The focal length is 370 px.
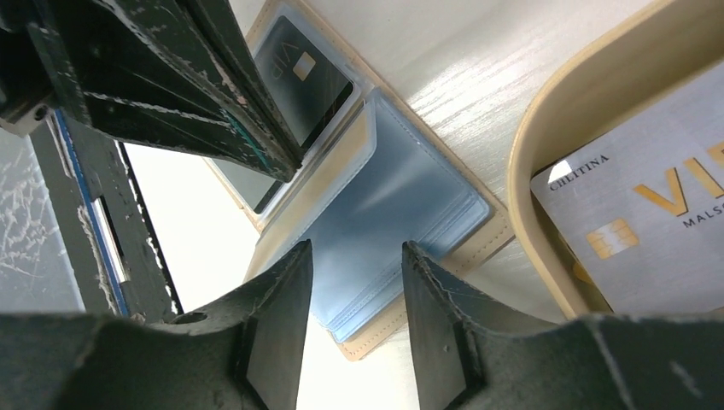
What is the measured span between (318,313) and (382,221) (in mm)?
57

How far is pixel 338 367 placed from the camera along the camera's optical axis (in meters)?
0.184

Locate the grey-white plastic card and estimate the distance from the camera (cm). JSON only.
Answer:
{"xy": [649, 222], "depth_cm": 10.2}

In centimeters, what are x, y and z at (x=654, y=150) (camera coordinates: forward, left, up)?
(10.2, -8.2, 1.6)

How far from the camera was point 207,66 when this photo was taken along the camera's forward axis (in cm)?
11.7

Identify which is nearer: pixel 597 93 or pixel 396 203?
pixel 597 93

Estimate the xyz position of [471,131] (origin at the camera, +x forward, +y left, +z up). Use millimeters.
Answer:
(143, -43, 29)

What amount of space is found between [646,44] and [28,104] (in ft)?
0.625

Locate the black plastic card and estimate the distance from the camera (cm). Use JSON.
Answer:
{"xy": [299, 73], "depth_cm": 17.3}

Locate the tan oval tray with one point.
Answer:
(546,128)

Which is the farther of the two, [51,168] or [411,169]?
[51,168]

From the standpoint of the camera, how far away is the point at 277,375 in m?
0.078

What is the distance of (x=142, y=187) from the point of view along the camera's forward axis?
0.257 meters

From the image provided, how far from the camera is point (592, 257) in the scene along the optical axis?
0.110 m

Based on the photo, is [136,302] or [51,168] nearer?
[136,302]

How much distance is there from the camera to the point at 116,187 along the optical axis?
0.889 ft

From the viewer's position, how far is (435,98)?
149 millimetres

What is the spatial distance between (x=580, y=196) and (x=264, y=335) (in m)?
0.100

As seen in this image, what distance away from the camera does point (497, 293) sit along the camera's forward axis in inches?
5.64

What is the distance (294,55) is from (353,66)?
3.1cm
